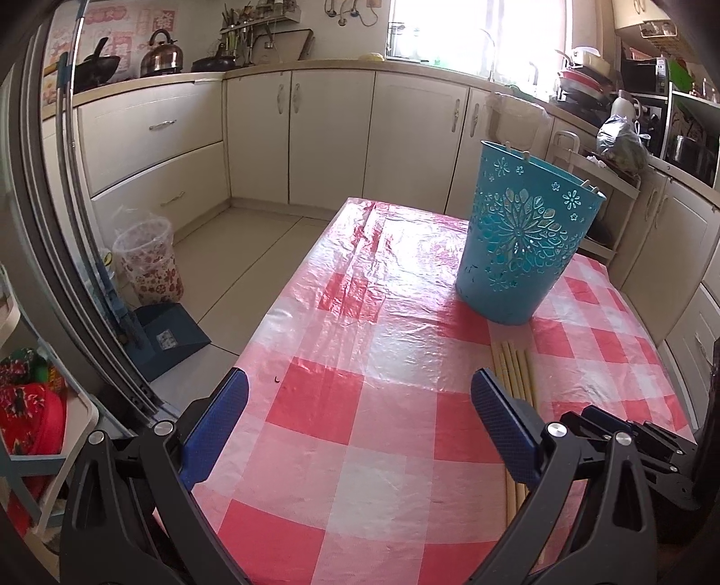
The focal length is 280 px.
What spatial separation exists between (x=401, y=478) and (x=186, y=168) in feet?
4.351

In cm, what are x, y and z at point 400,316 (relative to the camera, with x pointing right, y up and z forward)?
(3.9, -2.2, 25.3)

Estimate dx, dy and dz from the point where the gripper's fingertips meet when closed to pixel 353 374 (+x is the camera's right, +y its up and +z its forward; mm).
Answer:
(-3, -26, 67)

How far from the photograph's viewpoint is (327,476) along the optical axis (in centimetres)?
13.5

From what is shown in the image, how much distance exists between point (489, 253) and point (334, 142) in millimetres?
1066

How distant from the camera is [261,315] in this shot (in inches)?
32.75

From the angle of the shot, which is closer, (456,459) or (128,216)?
(456,459)

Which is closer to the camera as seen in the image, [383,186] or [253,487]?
[253,487]

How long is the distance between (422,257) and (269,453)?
27.6 cm

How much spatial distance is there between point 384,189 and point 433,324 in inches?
40.56

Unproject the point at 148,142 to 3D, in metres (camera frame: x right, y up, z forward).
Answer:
(-0.806, 0.575, 0.720)

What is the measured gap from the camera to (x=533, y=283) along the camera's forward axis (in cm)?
21.7

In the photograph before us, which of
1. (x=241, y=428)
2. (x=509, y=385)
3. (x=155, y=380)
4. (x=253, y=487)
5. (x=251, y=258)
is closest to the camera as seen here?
(x=253, y=487)

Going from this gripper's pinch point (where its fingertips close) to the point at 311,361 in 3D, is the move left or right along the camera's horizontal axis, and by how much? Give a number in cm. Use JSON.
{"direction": "left", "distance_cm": 3.4}

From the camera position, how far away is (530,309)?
0.799 feet

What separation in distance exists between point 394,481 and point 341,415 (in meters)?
0.057

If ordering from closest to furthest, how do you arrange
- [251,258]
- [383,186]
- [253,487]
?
[253,487], [251,258], [383,186]

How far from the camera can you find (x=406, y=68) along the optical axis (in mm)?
807

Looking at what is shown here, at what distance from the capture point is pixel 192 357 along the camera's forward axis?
668mm

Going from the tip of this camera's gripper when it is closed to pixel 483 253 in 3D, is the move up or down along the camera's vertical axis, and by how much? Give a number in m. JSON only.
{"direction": "up", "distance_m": 0.071}

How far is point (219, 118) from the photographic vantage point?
41.39 inches

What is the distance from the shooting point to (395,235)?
1.210 feet

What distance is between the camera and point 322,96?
3.120 feet

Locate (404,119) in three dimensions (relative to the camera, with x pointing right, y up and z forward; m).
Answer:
(0.186, 0.689, 0.946)

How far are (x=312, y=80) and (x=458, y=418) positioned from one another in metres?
1.258

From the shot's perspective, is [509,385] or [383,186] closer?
[509,385]

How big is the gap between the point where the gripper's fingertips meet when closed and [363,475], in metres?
0.074
